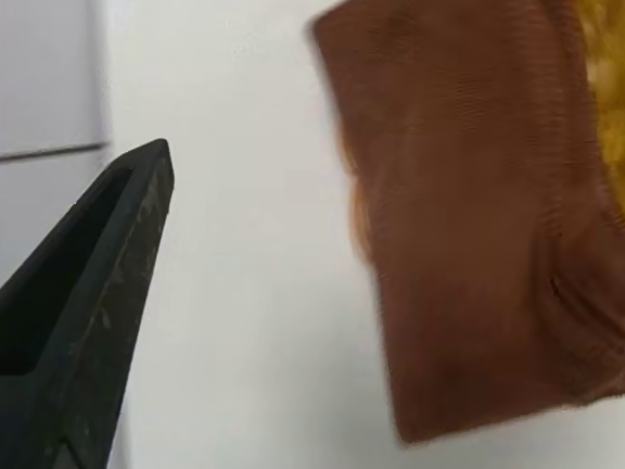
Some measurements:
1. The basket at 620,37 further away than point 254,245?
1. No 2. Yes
1.
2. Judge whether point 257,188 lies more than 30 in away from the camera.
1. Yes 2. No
2.
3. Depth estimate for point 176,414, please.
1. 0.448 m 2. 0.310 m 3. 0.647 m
1.
